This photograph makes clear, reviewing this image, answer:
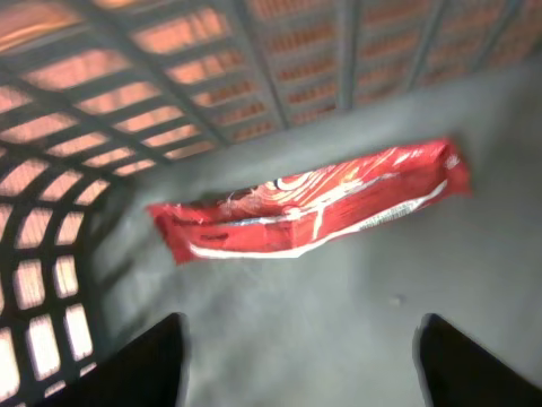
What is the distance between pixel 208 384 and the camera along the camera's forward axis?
0.226 m

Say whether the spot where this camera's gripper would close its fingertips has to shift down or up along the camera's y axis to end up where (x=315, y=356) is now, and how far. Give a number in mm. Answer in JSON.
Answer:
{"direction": "down", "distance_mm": 58}

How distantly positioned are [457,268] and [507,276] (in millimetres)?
29

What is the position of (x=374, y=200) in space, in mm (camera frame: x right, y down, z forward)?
(60, -2, 209)

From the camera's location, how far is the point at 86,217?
0.753 feet

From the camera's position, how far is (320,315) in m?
0.220

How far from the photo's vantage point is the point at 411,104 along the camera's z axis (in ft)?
0.691

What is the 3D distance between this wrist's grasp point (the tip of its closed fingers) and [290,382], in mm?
144

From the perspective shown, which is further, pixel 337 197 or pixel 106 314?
pixel 106 314

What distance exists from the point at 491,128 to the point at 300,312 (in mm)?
158

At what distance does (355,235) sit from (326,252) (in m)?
0.020

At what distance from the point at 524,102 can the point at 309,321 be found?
0.600 feet

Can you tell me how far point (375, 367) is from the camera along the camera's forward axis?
21.2cm

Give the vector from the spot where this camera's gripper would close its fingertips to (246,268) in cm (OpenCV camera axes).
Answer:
(-2.1, 0.6, 13.2)

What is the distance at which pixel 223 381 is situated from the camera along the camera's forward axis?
225 mm

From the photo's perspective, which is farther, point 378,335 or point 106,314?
point 106,314

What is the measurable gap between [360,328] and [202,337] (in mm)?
97

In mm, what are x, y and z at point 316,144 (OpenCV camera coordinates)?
(28, -35, 218)

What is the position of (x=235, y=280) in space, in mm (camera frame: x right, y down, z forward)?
(-21, 48, 228)

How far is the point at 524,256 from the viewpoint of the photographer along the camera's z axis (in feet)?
0.667

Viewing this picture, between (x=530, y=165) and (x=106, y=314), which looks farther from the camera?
(x=106, y=314)

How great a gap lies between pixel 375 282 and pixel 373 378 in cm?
5.6

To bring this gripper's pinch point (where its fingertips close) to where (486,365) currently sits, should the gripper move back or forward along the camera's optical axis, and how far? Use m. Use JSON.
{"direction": "back", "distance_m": 0.033}

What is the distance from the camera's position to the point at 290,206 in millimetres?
212

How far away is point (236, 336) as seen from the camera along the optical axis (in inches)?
8.89
